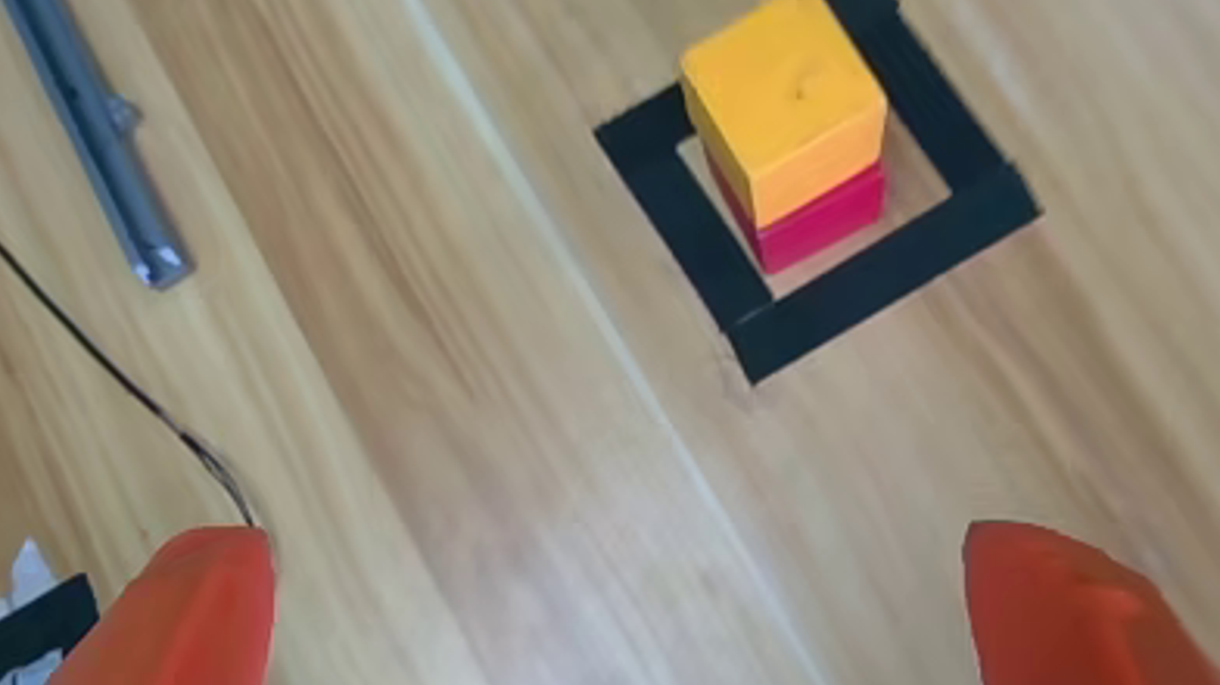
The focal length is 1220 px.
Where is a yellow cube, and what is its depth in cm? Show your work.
Pixel: (782, 98)
Opposite edges: (735, 22), (832, 185)
Size in the image = sqrt((832 - 735)**2 + (185 - 22)**2) = 190 px
True size ~ 5.0 cm
Distance = focal length * true size / size in the image = 1220 * 5.0 / 190 = 32.1 cm
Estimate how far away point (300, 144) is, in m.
0.425
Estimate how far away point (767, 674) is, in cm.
37.1
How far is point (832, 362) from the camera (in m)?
0.378
